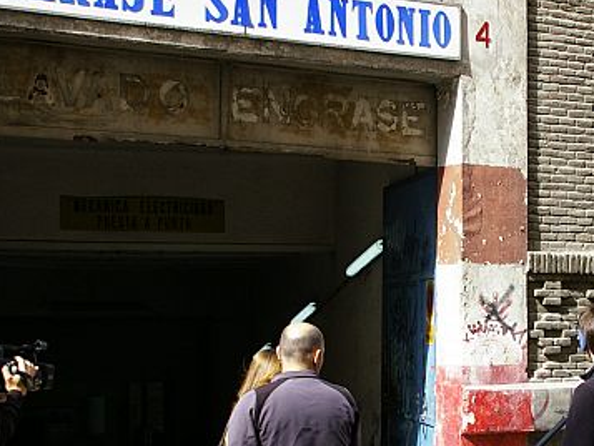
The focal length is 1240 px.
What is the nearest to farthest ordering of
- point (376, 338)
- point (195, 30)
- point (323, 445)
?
point (323, 445) → point (195, 30) → point (376, 338)

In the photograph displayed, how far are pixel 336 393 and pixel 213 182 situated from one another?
6.98 metres

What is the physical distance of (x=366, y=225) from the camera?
1103 centimetres

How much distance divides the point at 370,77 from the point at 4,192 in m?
3.83

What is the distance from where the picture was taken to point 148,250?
39.3ft

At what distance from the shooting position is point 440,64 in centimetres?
879

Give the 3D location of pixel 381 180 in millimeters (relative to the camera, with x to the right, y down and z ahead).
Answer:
(722, -360, 10550)

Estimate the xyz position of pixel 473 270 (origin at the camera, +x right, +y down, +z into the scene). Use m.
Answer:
(1.25, 0.33, 8.73)

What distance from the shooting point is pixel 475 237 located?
8.76 metres

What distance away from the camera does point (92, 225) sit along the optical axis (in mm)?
11502

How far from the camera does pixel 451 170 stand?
8876 millimetres

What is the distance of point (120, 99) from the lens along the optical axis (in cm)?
816

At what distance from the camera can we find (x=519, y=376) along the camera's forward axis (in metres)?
8.79

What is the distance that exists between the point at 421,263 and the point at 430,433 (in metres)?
1.29

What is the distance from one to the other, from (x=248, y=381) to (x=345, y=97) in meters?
3.62

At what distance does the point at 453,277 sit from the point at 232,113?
75.8 inches

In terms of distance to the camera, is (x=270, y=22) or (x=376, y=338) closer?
(x=270, y=22)

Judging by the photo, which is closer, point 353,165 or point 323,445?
point 323,445

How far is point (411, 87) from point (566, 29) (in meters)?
1.33

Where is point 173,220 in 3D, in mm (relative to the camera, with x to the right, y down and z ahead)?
(-1136, -18, 11734)

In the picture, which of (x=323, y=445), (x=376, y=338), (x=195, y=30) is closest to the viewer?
(x=323, y=445)

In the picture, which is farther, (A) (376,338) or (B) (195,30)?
(A) (376,338)

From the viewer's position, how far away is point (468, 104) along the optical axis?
8833 millimetres
